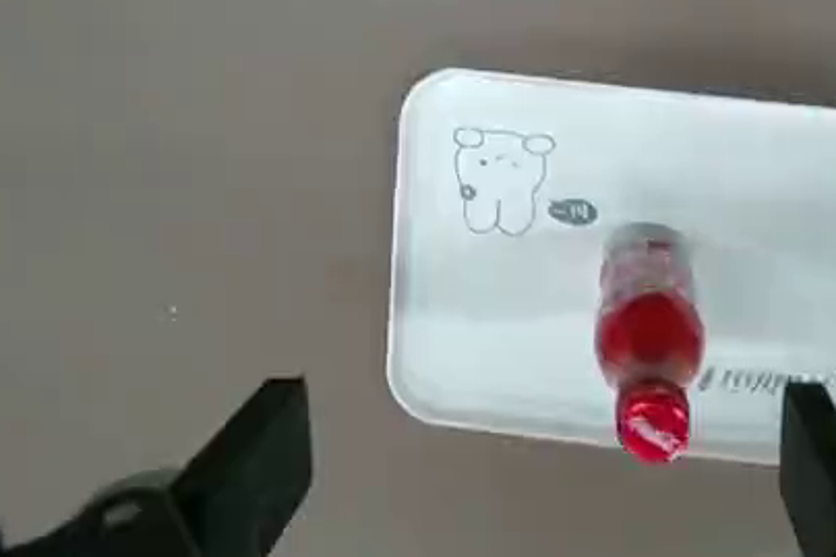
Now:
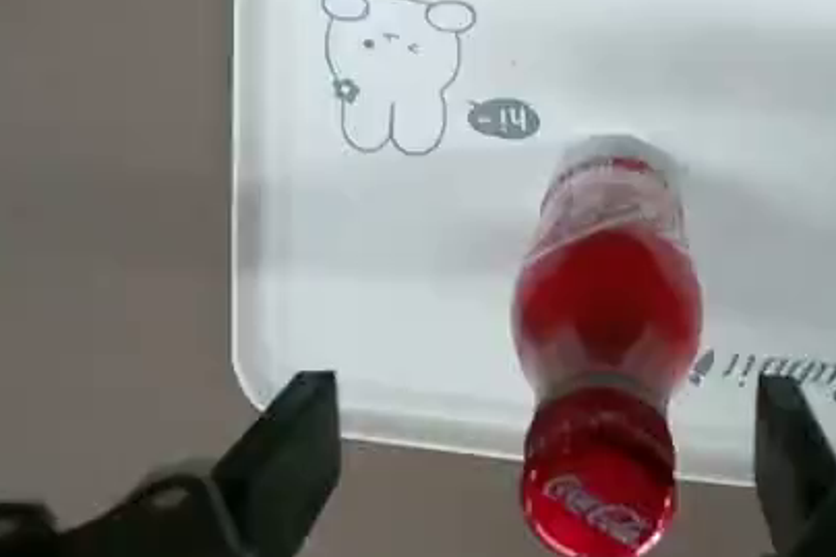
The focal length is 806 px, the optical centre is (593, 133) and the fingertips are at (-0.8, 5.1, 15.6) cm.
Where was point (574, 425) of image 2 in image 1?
[639, 394]
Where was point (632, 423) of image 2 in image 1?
[669, 394]
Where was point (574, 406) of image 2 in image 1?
[639, 385]
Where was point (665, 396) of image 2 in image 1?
[685, 385]
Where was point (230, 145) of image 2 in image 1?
[391, 229]
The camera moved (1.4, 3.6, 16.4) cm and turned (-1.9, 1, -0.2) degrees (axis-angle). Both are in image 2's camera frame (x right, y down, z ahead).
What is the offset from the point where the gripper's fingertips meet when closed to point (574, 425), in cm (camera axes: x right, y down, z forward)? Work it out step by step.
In image 1: (639, 394)
Lens distortion: small
Without the rotation = (639, 394) rotated by (1.9, -1, 0.2) degrees = (624, 365)
Parallax in y = 365 - 425 = -60 px
Pixels from centre = 365 - 133 = 232 px
Depth = (focal length * move down - pixels from centre * move ahead) / parallax = (806 * 3.6 - 232 * 16.4) / (-60) = (2901.6 - 3804.8) / (-60) = -903.2 / (-60) = 15.1 cm
Right of the camera = (x - centre x) * depth / focal length = (574 - 593) * 15.1 / 806 = -0.4 cm
Down from the camera = (y - centre y) * depth / focal length = (425 - 133) * 15.1 / 806 = 5.5 cm
Offset = (right, down, depth) - fingertips = (-0.4, 5.5, 15.1) - (-0.8, 5.1, 15.6) = (0.4, 0.4, -0.5) cm
Is that point where the fingertips would close? yes
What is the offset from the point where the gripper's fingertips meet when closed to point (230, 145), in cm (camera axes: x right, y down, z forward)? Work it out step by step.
In image 1: (391, 229)
Lens distortion: small
Without the rotation = (391, 229) rotated by (1.9, -1, 0.2) degrees = (376, 202)
Parallax in x = 376 - 230 = 146 px
Pixels from centre = 376 - 593 = -217 px
Depth = (focal length * move right - pixels from centre * move ahead) / parallax = (806 * 1.4 - (-217) * 16.4) / 146 = (1128.4 - (-3558.8)) / 146 = 4687.2 / 146 = 32.1 cm
Right of the camera = (x - centre x) * depth / focal length = (230 - 593) * 32.1 / 806 = -14.5 cm
Down from the camera = (y - centre y) * depth / focal length = (145 - 133) * 32.1 / 806 = 0.5 cm
Offset = (right, down, depth) - fingertips = (-14.5, 0.5, 32.1) - (-0.8, 5.1, 15.6) = (-13.7, -4.6, 16.5) cm
Is that point where the fingertips would close? no
